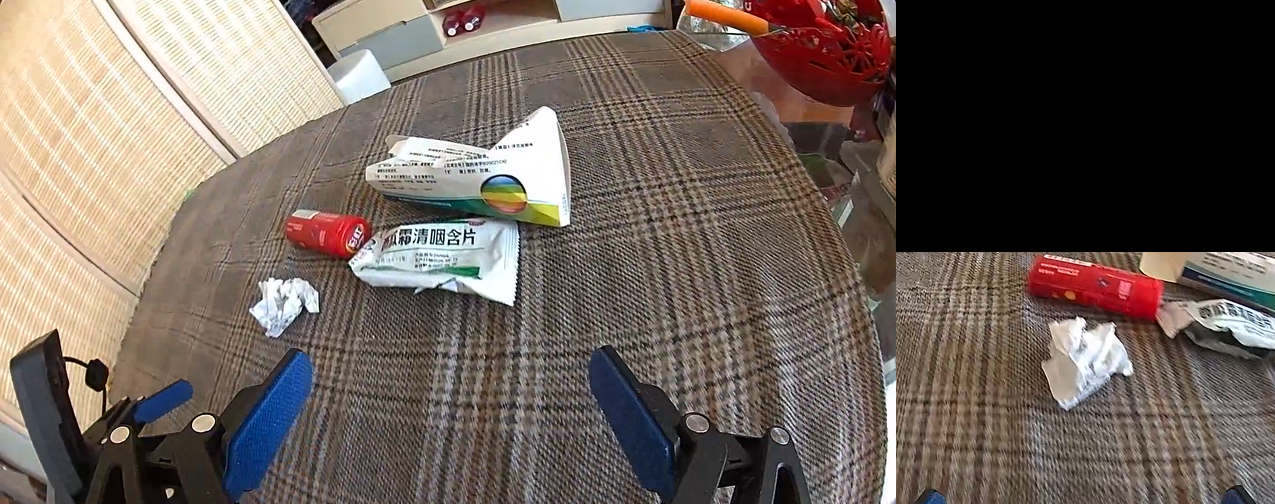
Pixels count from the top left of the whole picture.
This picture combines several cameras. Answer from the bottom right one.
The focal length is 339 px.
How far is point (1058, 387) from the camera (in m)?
0.18
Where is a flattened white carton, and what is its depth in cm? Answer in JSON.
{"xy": [1239, 273], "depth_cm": 22.7}
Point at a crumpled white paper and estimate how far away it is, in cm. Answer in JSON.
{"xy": [1086, 362], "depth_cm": 16.9}
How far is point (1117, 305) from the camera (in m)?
0.22
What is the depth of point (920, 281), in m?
0.24
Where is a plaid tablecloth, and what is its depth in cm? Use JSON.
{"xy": [921, 317], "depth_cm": 21.5}
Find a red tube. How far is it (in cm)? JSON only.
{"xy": [1095, 288], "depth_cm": 21.9}
